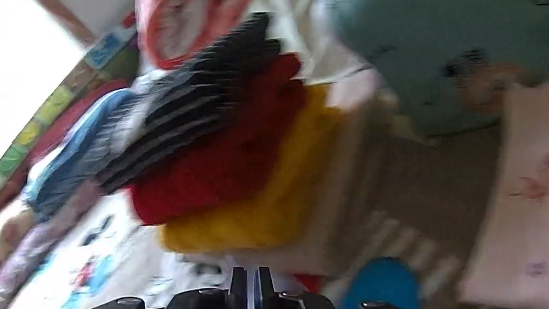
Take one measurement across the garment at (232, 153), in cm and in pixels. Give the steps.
True span ≈ 18.7 cm
Edges: (154, 224), (304, 88)
Apparent span = √((304 - 154)² + (224 - 88)²) = 202 px
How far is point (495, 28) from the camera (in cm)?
20.8
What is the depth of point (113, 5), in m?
1.474
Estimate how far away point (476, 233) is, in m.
0.208
